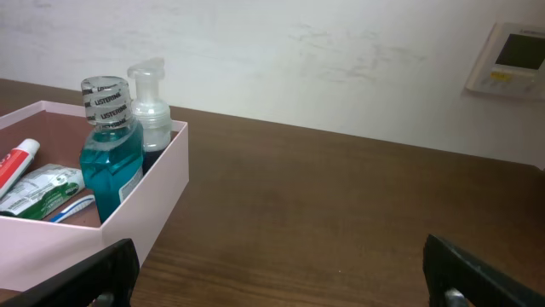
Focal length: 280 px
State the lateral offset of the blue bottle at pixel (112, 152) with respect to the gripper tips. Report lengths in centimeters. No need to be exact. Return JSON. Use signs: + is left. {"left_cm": 12}
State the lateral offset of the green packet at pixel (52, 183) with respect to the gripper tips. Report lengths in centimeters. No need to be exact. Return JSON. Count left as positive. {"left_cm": 25}
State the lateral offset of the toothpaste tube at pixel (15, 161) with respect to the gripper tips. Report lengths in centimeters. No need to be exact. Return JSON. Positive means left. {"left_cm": 27}
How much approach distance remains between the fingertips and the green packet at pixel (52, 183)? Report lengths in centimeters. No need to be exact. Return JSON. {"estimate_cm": 20}
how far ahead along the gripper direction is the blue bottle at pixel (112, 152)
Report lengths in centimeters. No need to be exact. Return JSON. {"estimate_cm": 12}
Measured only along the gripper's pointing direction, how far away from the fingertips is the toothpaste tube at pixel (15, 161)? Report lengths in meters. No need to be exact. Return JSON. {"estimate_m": 0.19}
